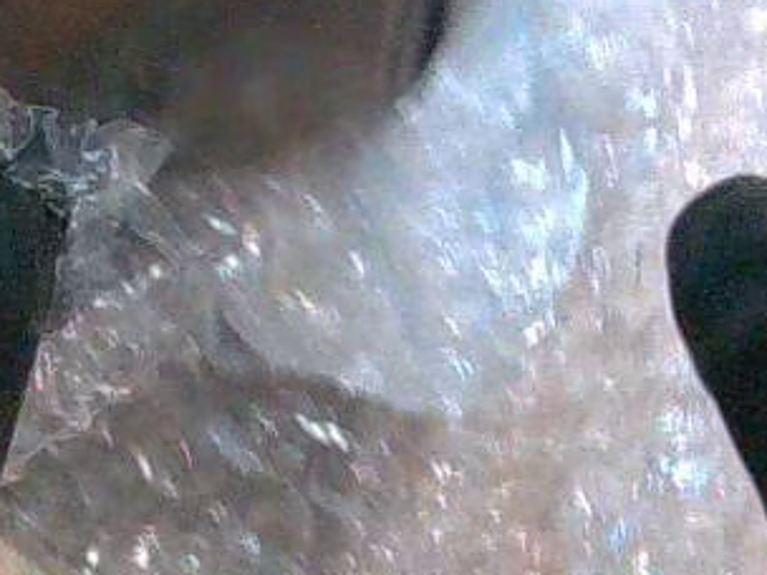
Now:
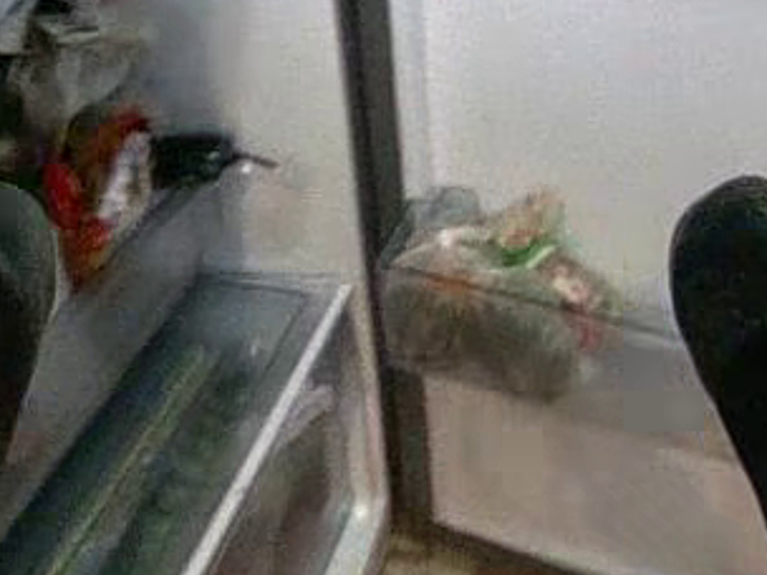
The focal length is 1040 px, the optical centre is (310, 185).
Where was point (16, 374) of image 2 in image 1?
on the gripper
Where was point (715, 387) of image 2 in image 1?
on the gripper
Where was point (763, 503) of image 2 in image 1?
on the gripper
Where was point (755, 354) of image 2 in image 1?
on the gripper
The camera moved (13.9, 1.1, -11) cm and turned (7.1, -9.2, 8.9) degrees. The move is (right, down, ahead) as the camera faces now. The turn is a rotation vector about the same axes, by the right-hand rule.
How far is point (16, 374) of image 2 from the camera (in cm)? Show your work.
Match in image 1: it moves with the camera, so can't triangulate
Estimated depth ≈ 8.9 cm
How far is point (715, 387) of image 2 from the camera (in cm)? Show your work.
Match in image 1: it moves with the camera, so can't triangulate
Estimated depth ≈ 9.4 cm
